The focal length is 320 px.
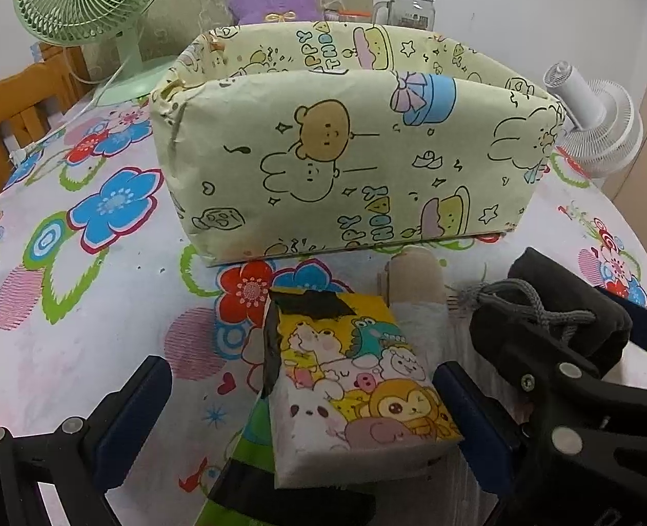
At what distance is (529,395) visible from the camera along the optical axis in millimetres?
68

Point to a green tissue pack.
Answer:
(276, 516)

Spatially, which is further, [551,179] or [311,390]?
[551,179]

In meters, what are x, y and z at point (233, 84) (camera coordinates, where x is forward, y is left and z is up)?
(0.087, 0.028, 0.058)

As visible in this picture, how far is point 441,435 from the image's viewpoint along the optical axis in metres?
0.072

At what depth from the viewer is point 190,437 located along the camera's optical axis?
0.109 meters

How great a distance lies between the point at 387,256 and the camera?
0.174 meters

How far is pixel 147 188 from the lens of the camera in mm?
208

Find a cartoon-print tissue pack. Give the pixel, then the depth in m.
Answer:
(348, 388), 0.081 m

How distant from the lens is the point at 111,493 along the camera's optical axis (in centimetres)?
8.6

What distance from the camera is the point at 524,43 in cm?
50.8

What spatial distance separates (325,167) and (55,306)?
0.585 ft

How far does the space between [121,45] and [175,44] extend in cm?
14.4

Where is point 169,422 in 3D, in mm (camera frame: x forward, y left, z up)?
(112, 65, -69)

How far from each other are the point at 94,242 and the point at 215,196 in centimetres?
12.6

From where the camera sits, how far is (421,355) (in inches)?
4.87

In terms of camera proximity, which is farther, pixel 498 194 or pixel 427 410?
pixel 498 194

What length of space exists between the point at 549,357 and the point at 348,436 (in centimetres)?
5.9

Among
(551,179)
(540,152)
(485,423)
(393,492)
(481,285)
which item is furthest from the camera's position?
(551,179)
